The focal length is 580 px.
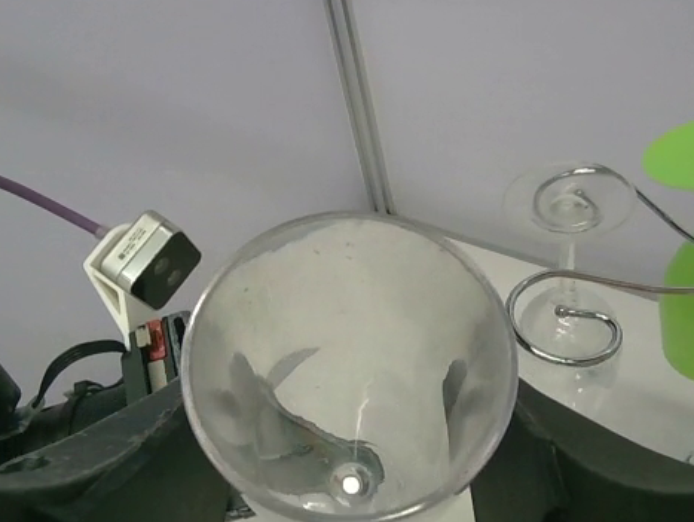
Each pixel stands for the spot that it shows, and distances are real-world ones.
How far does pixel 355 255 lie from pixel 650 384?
1.967ft

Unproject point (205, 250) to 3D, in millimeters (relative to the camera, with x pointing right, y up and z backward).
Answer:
(-201, 14, -828)

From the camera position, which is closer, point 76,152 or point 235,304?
point 235,304

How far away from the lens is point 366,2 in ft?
2.721

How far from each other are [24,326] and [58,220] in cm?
13.2

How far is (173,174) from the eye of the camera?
76.2cm

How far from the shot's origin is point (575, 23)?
0.636 meters

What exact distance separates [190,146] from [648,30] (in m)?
0.548

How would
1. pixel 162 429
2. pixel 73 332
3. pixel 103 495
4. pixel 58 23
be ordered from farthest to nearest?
1. pixel 73 332
2. pixel 58 23
3. pixel 162 429
4. pixel 103 495

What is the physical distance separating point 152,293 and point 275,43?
60.1cm

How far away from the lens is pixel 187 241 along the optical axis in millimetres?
318

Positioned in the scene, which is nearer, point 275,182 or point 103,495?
point 103,495

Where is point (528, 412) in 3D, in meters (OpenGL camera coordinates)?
(0.031, -0.026, -0.096)

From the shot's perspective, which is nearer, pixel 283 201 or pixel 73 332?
pixel 73 332

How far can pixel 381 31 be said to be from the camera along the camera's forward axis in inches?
33.10

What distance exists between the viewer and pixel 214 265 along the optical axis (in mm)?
845

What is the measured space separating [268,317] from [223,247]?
74.9 centimetres

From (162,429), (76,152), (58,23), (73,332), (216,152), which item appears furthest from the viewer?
(216,152)

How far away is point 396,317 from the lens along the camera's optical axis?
0.122m

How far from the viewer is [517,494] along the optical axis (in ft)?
0.300

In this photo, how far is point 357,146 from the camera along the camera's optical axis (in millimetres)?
973

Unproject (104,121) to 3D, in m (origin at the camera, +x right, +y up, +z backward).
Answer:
(-0.283, 0.163, -0.686)
